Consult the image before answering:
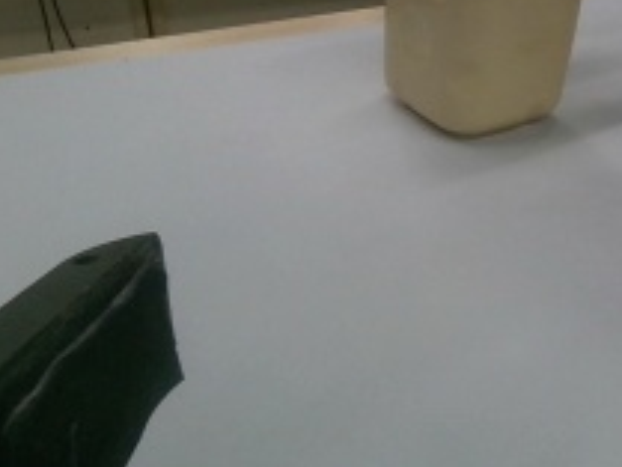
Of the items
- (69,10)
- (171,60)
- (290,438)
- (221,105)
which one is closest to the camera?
(290,438)

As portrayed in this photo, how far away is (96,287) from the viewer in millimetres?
78

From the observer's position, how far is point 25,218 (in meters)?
0.276

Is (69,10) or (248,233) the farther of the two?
(69,10)

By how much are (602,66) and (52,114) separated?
1.109ft

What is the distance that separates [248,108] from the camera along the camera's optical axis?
360 mm

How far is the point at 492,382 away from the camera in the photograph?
0.195 meters

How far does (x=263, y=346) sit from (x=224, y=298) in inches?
1.10

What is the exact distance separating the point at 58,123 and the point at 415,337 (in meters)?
0.227

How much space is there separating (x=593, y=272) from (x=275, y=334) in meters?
0.123

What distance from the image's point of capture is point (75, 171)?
30.6cm

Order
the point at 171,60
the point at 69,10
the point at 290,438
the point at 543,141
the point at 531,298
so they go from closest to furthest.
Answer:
the point at 290,438
the point at 531,298
the point at 543,141
the point at 171,60
the point at 69,10

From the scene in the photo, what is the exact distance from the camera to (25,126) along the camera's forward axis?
34.3cm

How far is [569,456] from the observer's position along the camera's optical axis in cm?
17.2

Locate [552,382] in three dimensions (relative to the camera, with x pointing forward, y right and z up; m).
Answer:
(0.193, 0.075, -0.047)

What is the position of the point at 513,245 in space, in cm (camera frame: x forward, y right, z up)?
(25.1, 8.2, -0.5)

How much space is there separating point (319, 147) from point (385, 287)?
111 millimetres

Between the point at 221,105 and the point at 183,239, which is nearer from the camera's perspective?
the point at 183,239

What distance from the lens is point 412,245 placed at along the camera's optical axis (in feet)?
0.830

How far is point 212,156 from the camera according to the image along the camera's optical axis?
31.7cm

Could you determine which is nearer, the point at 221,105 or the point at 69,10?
the point at 221,105

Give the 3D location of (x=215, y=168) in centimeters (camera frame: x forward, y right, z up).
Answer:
(30.6, -4.2, 3.0)

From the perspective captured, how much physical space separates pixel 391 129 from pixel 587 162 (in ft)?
0.334
